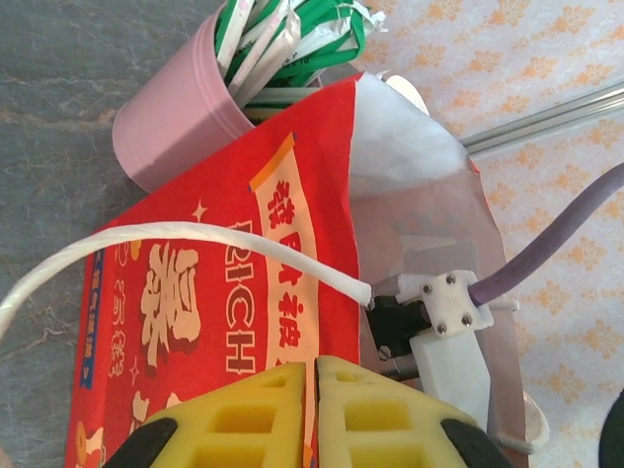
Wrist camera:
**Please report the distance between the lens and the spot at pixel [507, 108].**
Approx. 76 cm

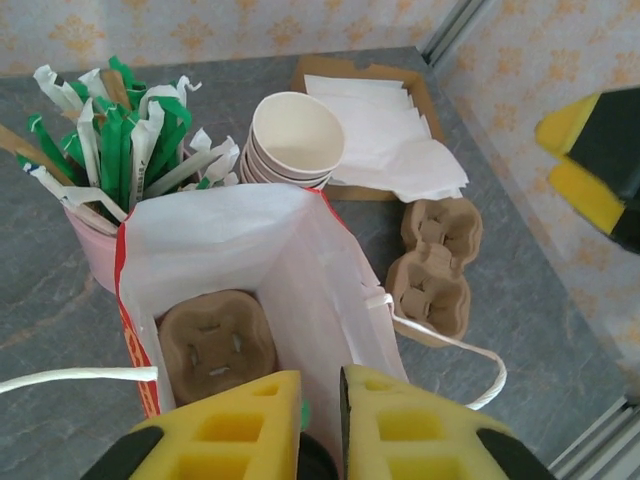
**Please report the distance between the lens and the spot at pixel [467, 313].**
Approx. 48 cm

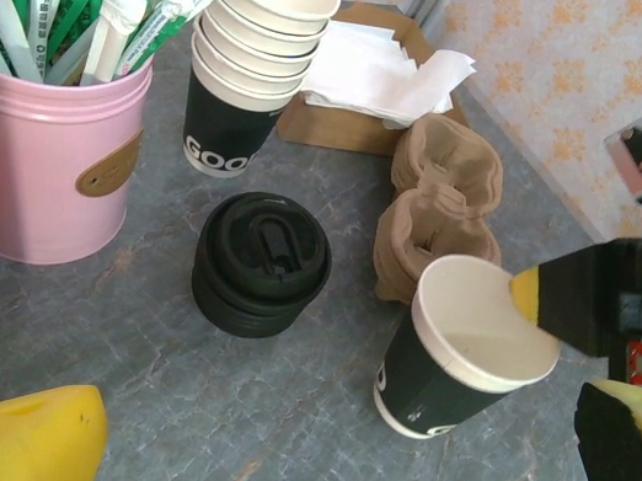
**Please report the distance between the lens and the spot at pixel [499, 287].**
Approx. 30 cm

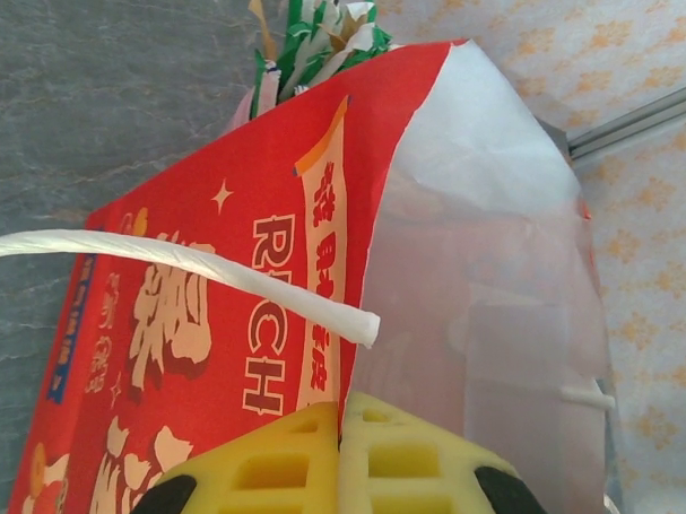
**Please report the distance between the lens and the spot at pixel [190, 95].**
Approx. 41 cm

